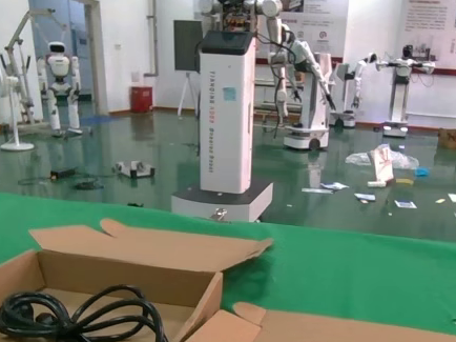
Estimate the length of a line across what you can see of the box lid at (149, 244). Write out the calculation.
True size ≈ 31.2 cm
Edge pixels: (33, 230), (252, 257)
Size in pixels = √((252 − 33)² + (257 − 230)²) = 221 px
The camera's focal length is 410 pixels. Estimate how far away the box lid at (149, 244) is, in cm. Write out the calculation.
Distance = focal length × true size / size in pixels = 410 × 31.2 / 221 = 57.9 cm
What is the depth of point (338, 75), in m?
6.576
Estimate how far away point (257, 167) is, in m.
4.648
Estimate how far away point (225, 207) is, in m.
2.447
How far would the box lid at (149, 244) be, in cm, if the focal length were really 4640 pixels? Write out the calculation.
Distance = focal length × true size / size in pixels = 4640 × 31.2 / 221 = 655.1 cm
